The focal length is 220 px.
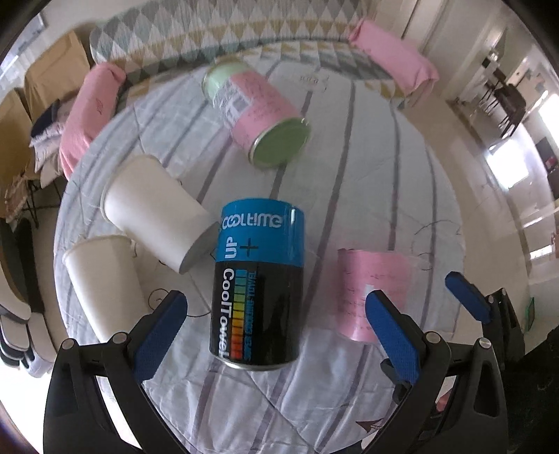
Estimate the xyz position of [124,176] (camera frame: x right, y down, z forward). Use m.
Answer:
(-0.113, -0.041, 0.130)

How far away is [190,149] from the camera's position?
21.4 cm

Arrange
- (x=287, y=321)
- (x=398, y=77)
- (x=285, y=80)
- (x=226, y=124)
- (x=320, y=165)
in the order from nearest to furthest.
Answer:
1. (x=287, y=321)
2. (x=226, y=124)
3. (x=320, y=165)
4. (x=285, y=80)
5. (x=398, y=77)

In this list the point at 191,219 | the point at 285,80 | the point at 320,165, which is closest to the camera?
the point at 191,219

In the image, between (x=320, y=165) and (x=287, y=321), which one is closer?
(x=287, y=321)

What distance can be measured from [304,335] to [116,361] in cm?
14.9

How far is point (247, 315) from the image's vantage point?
116mm

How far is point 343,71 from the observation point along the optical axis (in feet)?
2.555

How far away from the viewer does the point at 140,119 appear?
227mm

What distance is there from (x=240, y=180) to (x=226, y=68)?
126mm

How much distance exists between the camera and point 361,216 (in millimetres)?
200

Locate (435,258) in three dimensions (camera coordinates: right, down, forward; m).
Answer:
(0.181, 0.032, 0.190)

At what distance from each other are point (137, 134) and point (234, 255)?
0.225 meters

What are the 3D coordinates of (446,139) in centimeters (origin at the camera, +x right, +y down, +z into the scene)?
(142.8, -74.9, 124.0)

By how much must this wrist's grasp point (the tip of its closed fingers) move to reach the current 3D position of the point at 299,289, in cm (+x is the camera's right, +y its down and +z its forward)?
(1.7, 0.4, 0.6)

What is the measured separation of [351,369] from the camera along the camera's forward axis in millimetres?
156

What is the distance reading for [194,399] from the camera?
0.140 meters

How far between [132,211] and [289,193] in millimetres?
139

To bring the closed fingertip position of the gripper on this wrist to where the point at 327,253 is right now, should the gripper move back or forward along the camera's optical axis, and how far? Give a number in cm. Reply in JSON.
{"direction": "forward", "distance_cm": 5.8}

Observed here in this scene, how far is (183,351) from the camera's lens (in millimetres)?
155

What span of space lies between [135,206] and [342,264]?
0.528 ft

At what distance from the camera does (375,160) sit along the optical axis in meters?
0.221

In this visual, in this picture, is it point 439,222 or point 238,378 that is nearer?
point 238,378

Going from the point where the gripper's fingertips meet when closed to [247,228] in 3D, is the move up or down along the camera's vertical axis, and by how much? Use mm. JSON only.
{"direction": "up", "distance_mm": 36}

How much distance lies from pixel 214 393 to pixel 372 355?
147mm

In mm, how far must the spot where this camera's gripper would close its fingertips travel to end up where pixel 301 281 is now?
21

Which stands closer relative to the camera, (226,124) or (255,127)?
(255,127)
